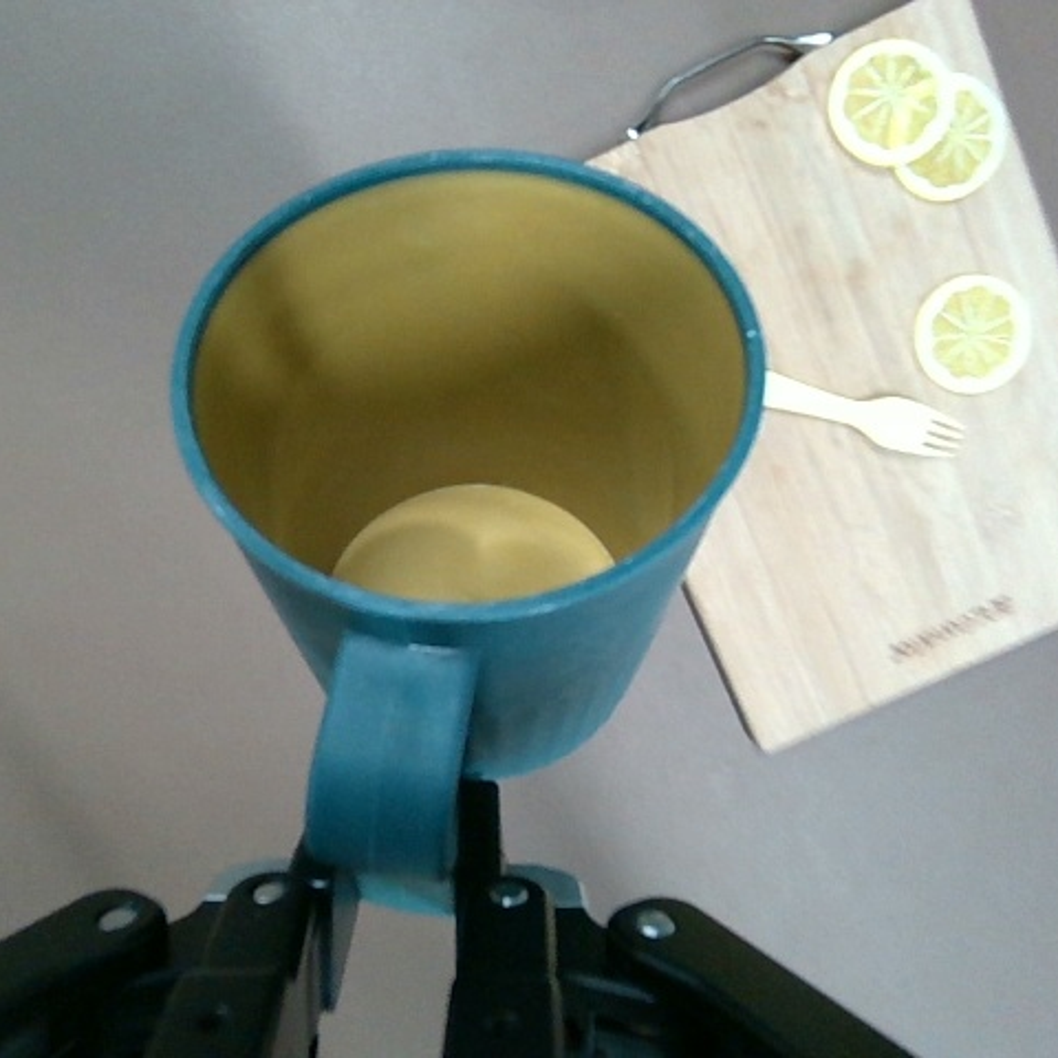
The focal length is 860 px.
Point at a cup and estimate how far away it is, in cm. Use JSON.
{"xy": [468, 375], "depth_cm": 17.3}
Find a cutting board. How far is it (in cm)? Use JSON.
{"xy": [860, 571], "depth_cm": 45.7}
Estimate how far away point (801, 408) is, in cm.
44.0
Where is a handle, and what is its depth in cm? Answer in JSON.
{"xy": [391, 748], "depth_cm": 10.6}
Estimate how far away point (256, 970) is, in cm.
9.6
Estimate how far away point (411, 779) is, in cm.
10.5
